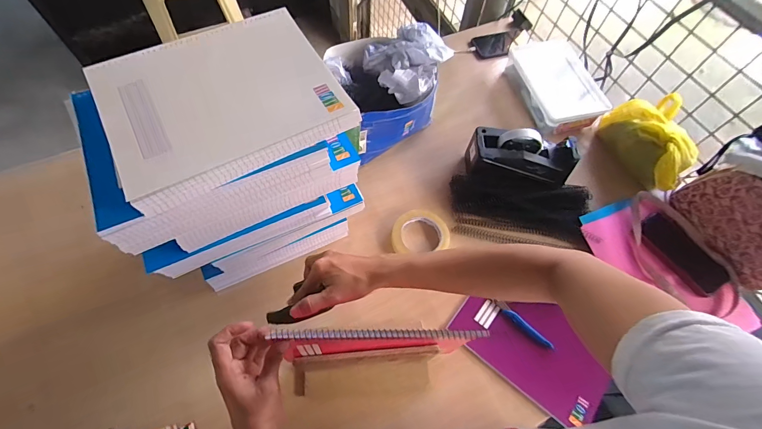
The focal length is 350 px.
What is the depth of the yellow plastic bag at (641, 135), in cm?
72.6
